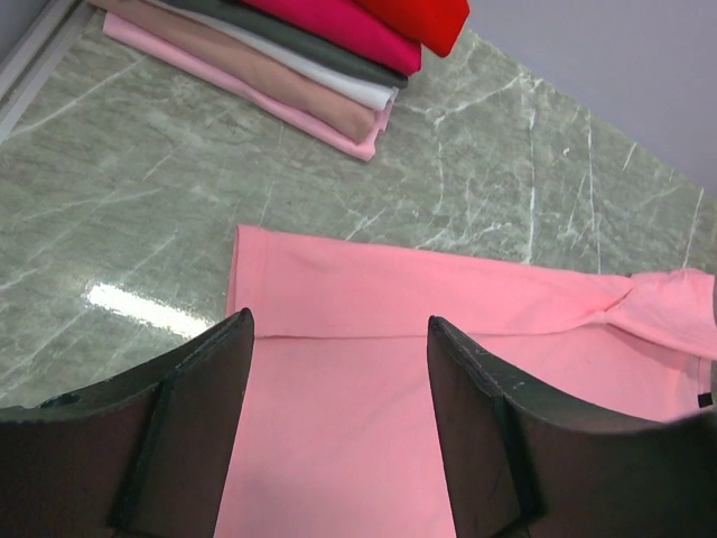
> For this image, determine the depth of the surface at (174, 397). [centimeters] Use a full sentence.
The distance from the camera to the surface at (174, 397) is 8.7 cm.
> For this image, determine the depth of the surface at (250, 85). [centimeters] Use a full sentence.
The distance from the camera to the surface at (250, 85) is 37.4 cm.
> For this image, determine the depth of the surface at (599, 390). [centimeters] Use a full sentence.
The distance from the camera to the surface at (599, 390) is 47.7 cm.
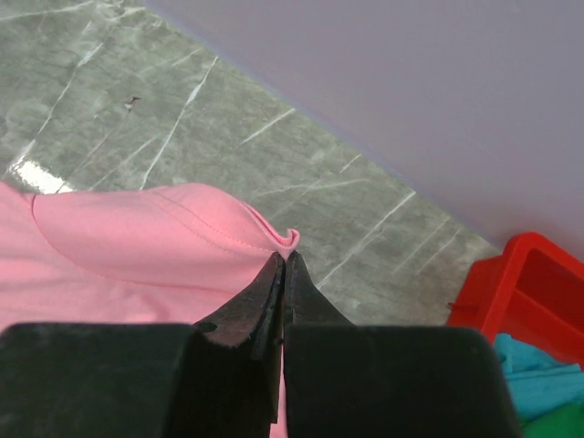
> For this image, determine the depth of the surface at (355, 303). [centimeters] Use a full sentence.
The distance from the camera to the surface at (355, 303) is 33.4 cm.
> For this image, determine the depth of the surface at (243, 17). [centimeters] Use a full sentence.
The distance from the camera to the surface at (243, 17) is 29.8 cm.
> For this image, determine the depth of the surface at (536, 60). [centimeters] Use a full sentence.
The distance from the camera to the surface at (536, 60) is 20.1 cm.
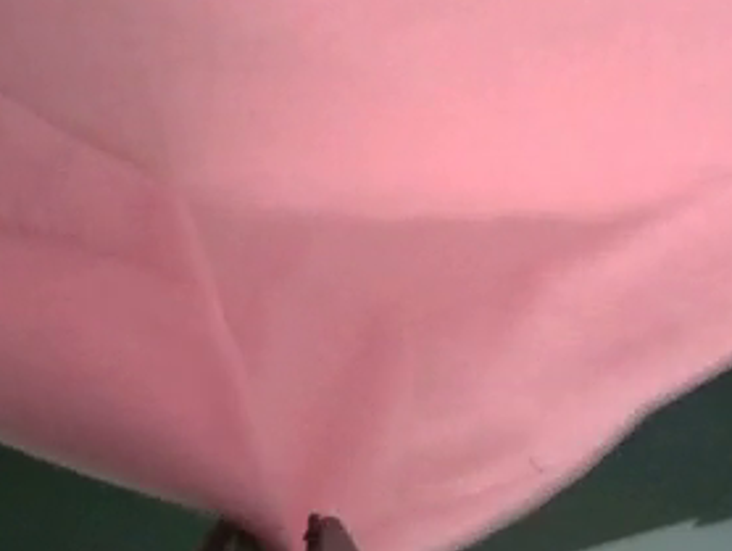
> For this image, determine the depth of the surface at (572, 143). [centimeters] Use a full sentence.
The distance from the camera to the surface at (572, 143) is 25.7 cm.
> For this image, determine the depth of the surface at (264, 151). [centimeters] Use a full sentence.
The distance from the camera to the surface at (264, 151) is 20.5 cm.
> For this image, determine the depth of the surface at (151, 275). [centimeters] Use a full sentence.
The distance from the camera to the surface at (151, 275) is 18.7 cm.
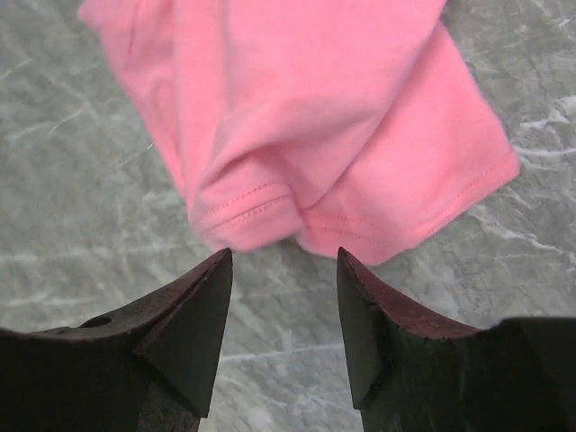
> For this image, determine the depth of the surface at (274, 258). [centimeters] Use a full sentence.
The distance from the camera to the surface at (274, 258) is 19.9 cm.
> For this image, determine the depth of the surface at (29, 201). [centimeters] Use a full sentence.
The distance from the camera to the surface at (29, 201) is 19.7 cm.
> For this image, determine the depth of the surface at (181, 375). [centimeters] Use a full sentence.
The distance from the camera to the surface at (181, 375) is 8.4 cm.
